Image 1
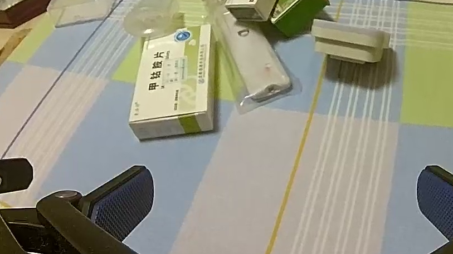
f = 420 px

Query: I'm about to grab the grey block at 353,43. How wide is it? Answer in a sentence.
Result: The physical width of the grey block at 353,43 comes out to 1.2 in.
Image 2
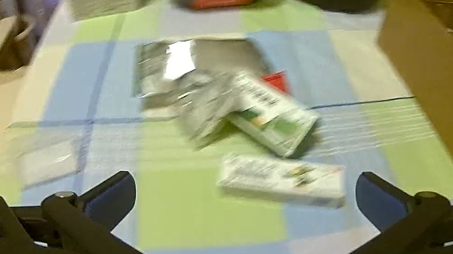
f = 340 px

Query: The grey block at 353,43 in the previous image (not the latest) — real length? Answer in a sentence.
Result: From one end to the other, the grey block at 353,43 in the previous image (not the latest) is roughly 2.5 in.
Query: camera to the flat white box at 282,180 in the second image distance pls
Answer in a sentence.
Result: Relative to the camera, the flat white box at 282,180 in the second image sits at a depth of 12.9 in.
